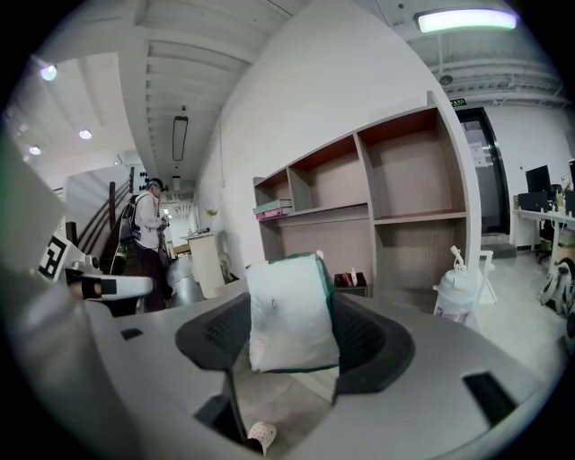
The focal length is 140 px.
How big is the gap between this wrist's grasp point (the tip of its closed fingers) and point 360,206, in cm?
49.7

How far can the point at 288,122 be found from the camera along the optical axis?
684mm

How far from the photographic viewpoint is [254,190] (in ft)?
2.588

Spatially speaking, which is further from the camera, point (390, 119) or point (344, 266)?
point (344, 266)

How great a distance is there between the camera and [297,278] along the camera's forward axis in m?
0.093

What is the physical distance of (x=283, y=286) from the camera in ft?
0.306

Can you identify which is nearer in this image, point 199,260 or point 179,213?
point 199,260

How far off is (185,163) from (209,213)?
2.486m

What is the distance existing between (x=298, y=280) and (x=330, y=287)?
22 millimetres

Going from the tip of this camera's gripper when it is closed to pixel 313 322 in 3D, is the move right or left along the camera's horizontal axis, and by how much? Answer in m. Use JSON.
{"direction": "right", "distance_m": 0.023}

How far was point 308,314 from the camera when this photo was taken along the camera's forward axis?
0.082 meters

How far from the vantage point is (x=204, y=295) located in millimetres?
1321

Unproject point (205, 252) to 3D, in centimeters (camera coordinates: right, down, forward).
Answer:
(-93.4, 25.6, 134.9)

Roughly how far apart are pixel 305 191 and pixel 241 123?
1.143 meters

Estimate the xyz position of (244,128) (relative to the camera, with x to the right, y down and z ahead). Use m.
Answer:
(-0.419, -0.930, 1.064)

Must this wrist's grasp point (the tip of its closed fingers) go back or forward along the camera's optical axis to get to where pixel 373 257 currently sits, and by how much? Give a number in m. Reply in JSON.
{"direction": "forward", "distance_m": 0.255}

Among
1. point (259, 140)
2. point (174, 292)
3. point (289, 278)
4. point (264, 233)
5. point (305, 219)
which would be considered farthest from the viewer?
point (174, 292)

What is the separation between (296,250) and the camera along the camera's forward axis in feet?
2.611

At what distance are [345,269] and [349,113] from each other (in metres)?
0.684

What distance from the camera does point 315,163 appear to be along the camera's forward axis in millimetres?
563

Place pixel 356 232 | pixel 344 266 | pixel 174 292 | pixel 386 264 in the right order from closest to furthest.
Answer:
pixel 386 264 → pixel 356 232 → pixel 344 266 → pixel 174 292

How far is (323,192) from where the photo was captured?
0.609 meters

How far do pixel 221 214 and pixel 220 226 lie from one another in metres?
0.234

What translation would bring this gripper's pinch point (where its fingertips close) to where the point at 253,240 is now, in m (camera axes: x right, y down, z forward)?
(-0.312, 0.049, 1.068)

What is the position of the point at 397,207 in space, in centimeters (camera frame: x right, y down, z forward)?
(37.1, -7.5, 39.5)

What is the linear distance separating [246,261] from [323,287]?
1416 millimetres

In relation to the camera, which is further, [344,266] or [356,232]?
[344,266]
